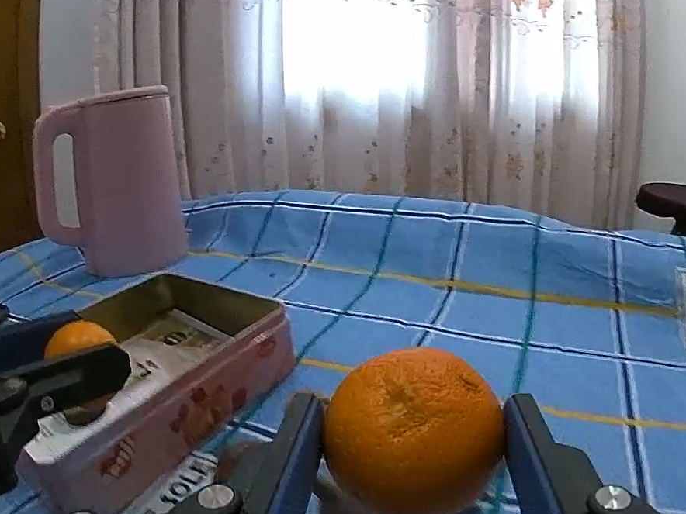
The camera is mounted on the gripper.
Panning which way, left or right, would be sensible if you want the pink jug centred in the shot?
A) left
B) right
-> A) left
After a horizontal flip of the image, would the big orange at x=414, y=421 sit on the right side of the pink jug?
A) yes
B) no
-> B) no
If someone wrongly assumed the pink jug and the big orange at x=414, y=421 were equally far from the camera, would they underestimate or overestimate how big the pink jug is compared with the big orange at x=414, y=421?
A) overestimate
B) underestimate
-> B) underestimate
Considering only the big orange at x=414, y=421 and the pink jug, is the pink jug in the background or the foreground?
A) the background
B) the foreground
-> A) the background
